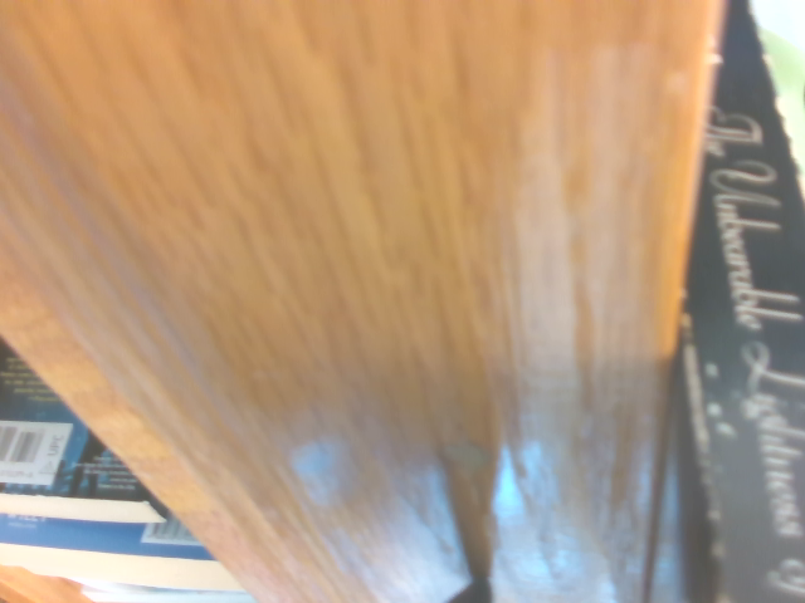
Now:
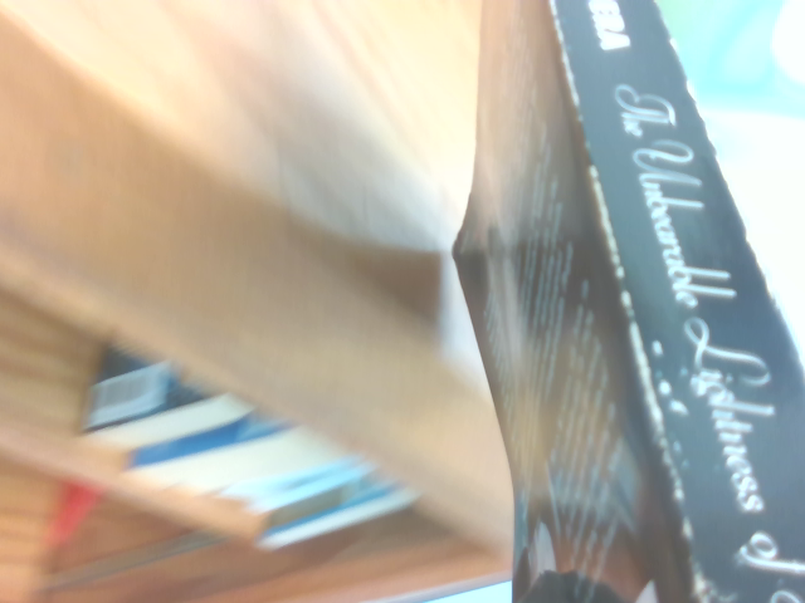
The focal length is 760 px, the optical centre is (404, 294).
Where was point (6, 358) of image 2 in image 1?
out of view
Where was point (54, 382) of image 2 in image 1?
out of view
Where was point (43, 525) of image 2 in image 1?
out of view
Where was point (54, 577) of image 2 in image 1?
out of view
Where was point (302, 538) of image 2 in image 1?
out of view
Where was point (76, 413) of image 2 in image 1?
out of view
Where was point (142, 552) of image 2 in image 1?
out of view
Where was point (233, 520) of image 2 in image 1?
out of view
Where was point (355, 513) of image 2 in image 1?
out of view
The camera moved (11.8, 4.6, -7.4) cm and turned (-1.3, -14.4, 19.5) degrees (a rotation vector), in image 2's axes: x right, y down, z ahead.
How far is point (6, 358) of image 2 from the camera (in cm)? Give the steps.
Match in image 1: out of view, so can't triangulate
Depth: about 45.9 cm
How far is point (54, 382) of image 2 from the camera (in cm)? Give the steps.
Match in image 1: out of view, so can't triangulate
Depth: about 47.9 cm
